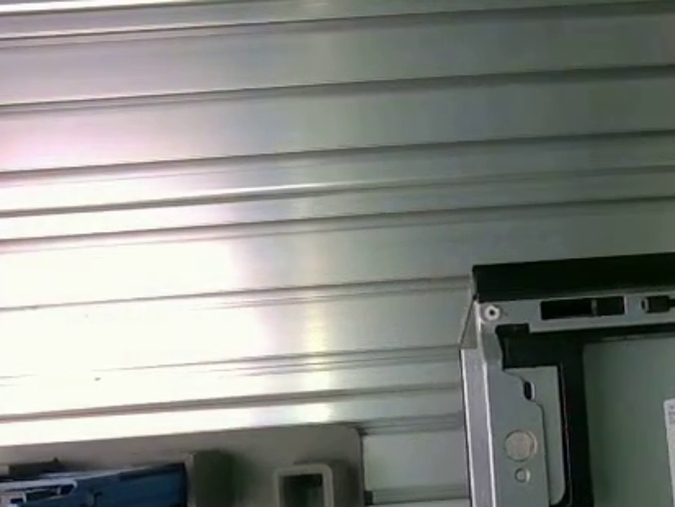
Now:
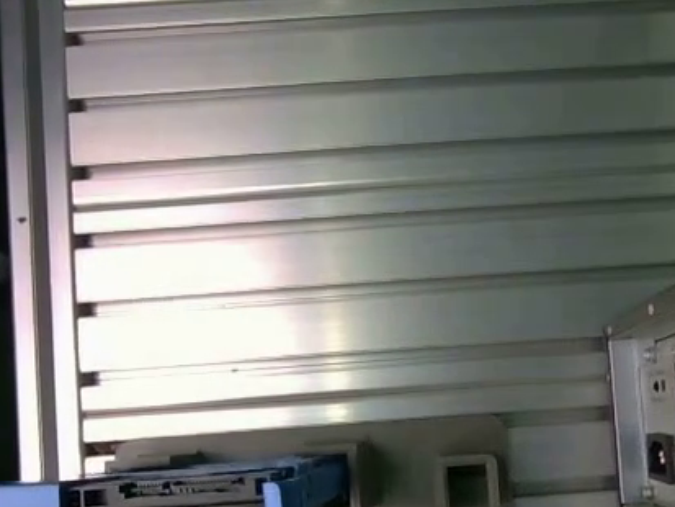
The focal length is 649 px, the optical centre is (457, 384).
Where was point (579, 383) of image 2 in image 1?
[441, 391]
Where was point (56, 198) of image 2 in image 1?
out of view
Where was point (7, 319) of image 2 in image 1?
out of view
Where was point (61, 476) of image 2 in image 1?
out of view
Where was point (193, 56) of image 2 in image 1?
[56, 67]
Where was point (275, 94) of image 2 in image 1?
[137, 105]
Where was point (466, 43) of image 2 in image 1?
[327, 54]
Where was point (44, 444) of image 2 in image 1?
out of view
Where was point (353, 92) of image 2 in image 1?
[215, 103]
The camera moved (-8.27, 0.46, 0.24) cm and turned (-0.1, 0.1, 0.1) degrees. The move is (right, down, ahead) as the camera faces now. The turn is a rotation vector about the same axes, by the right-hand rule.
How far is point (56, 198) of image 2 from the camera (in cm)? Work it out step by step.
Match in image 1: out of view, so can't triangulate
Estimated depth ≈ 36.7 cm
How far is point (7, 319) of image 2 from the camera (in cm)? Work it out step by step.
Match in image 1: out of view, so can't triangulate
Estimated depth ≈ 116.2 cm
